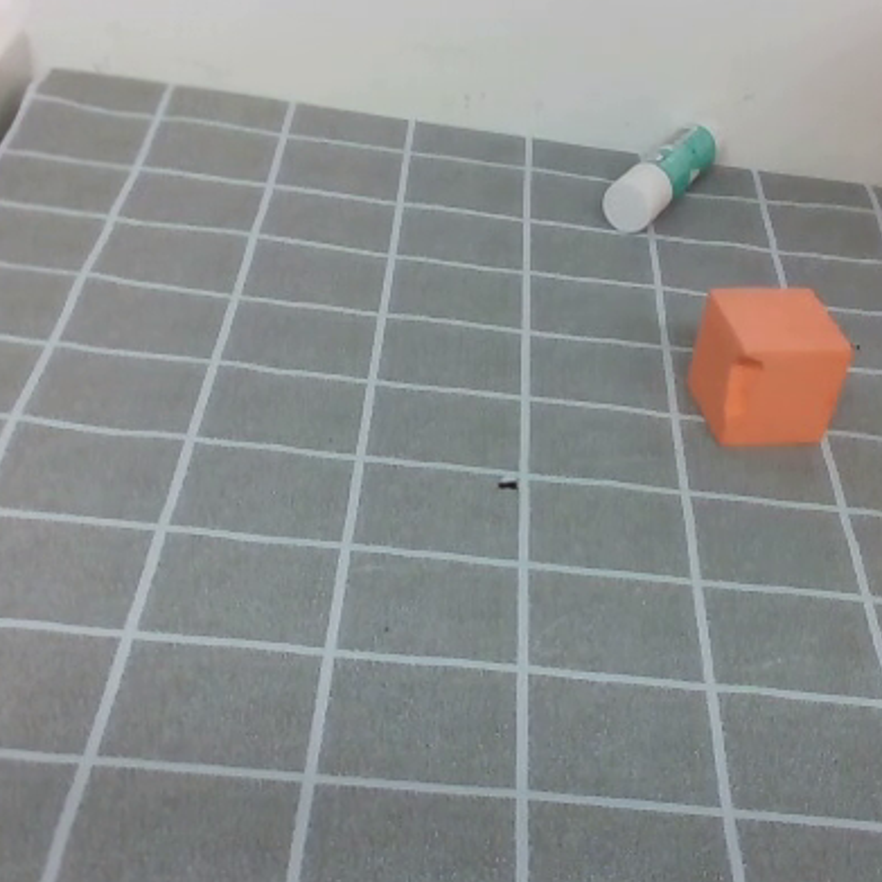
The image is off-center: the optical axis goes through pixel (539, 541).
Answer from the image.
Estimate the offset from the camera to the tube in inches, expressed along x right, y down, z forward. (1.8, -5.6, 21.1)
